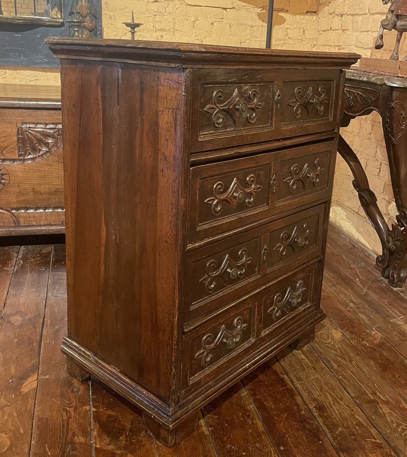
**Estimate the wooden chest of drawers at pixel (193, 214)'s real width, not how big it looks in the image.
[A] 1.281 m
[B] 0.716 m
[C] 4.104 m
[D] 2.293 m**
[B]

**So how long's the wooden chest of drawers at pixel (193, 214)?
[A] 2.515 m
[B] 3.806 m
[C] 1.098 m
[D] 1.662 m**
[C]

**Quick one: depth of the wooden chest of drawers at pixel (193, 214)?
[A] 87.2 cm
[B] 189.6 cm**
[B]

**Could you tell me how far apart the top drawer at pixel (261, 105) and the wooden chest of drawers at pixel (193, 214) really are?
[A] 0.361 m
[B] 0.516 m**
[A]

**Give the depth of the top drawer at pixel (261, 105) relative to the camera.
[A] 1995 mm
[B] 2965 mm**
[A]

